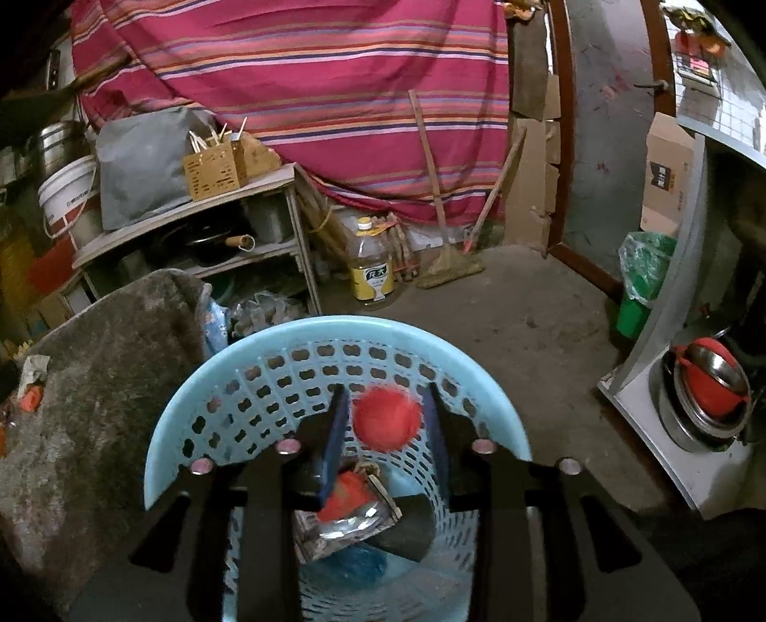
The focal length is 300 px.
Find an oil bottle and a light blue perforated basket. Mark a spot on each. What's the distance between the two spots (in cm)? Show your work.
Oil bottle: pixel (371, 266), depth ≈ 102.4 cm
Light blue perforated basket: pixel (253, 394), depth ≈ 24.5 cm
Offset in the image plane ≈ 25.2 cm
Depth offset = 102.4 - 24.5 = 77.9 cm
Total distance = √(offset in the image plane² + depth offset²) = √(25.2² + 77.9²) = 81.9 cm
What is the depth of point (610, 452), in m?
0.544
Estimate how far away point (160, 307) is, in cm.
32.6
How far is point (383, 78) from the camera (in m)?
0.862
